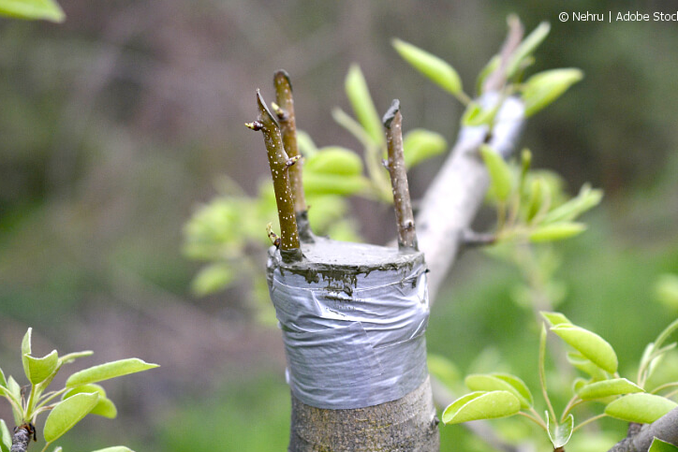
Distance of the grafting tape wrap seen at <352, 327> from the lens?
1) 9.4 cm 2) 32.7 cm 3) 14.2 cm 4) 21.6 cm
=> 2) 32.7 cm
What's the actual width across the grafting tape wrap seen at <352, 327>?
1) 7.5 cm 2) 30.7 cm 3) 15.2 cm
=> 1) 7.5 cm
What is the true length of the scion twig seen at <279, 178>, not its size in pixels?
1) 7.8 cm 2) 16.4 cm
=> 1) 7.8 cm
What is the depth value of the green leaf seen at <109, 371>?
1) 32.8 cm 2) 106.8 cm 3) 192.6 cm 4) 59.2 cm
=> 1) 32.8 cm
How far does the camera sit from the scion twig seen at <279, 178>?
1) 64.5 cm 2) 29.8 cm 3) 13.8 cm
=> 2) 29.8 cm
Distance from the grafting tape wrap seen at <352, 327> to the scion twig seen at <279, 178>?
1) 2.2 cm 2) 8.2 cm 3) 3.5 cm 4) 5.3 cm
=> 2) 8.2 cm
